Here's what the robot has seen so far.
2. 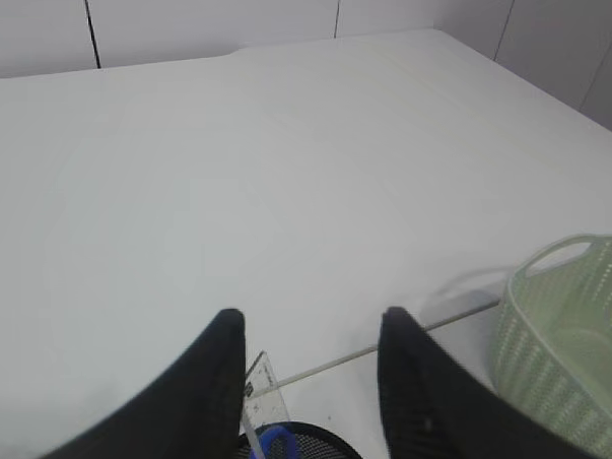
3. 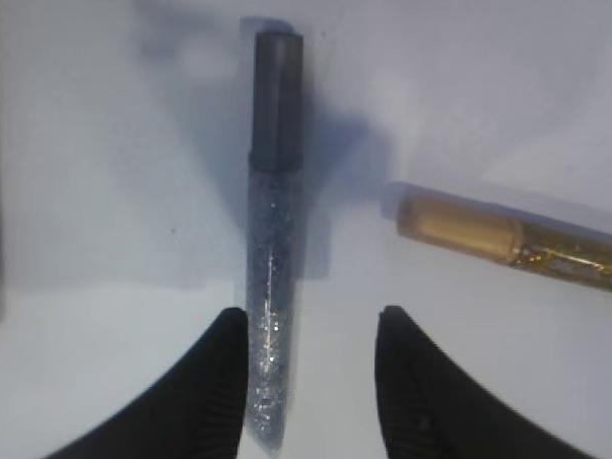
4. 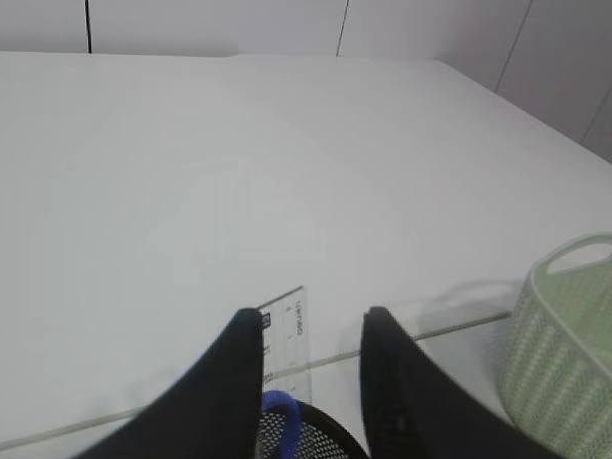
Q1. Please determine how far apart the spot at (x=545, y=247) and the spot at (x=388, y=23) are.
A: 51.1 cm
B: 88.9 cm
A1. A

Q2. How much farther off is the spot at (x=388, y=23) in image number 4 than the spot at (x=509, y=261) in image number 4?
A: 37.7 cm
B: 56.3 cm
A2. A

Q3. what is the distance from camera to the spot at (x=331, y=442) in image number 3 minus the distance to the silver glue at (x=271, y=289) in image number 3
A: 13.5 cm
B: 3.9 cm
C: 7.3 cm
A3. B

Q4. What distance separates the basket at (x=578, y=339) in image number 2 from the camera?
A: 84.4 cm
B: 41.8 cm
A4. B

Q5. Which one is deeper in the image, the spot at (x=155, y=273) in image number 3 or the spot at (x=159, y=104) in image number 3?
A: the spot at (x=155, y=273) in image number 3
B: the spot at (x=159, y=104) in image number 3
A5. A

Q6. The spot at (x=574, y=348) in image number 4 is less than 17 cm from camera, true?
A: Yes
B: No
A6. B

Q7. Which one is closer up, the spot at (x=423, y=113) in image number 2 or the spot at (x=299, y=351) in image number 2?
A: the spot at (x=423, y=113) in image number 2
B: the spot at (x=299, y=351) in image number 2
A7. B

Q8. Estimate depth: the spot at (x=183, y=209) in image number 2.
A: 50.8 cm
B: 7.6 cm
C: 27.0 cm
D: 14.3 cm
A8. A

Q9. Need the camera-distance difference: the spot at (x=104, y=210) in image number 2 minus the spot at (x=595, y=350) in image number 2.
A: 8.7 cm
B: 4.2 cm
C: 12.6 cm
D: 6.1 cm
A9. A

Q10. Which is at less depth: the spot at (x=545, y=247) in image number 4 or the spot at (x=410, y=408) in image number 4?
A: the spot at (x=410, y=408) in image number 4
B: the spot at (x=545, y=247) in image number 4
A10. A

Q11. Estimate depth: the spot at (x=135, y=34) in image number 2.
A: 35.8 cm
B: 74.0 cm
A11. B

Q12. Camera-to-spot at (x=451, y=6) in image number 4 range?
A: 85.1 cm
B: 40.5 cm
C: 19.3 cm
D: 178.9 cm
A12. A

